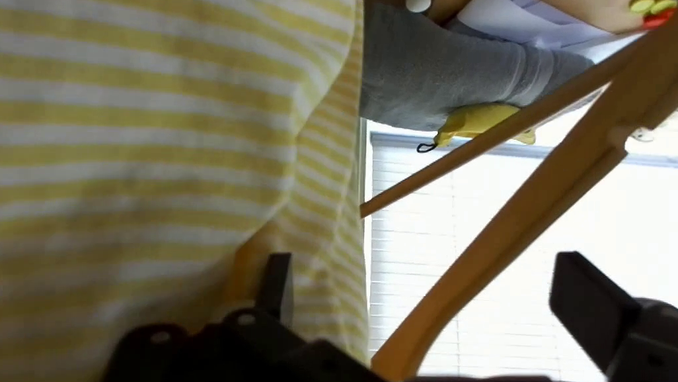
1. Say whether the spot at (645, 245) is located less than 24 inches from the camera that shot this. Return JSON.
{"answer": false}
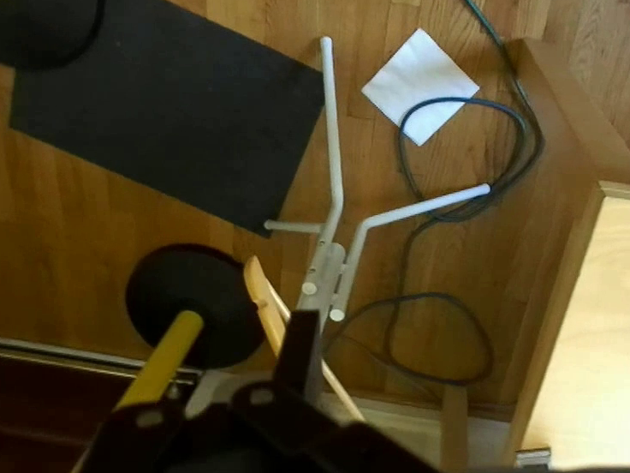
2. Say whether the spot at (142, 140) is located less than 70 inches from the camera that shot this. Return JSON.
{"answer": true}
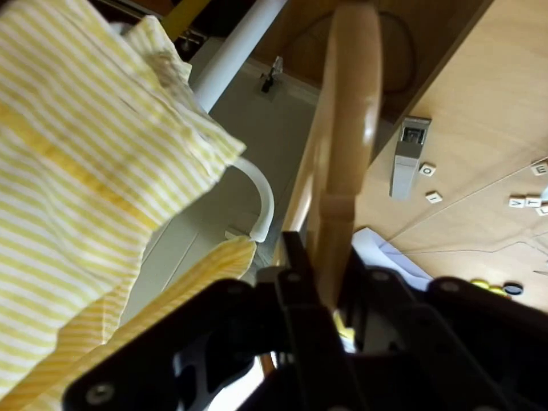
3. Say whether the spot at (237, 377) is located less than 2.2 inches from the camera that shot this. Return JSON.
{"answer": false}
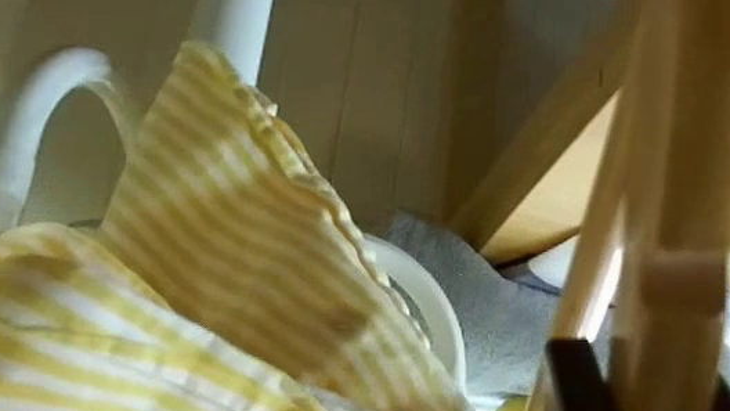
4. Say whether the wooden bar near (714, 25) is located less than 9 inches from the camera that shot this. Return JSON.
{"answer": true}
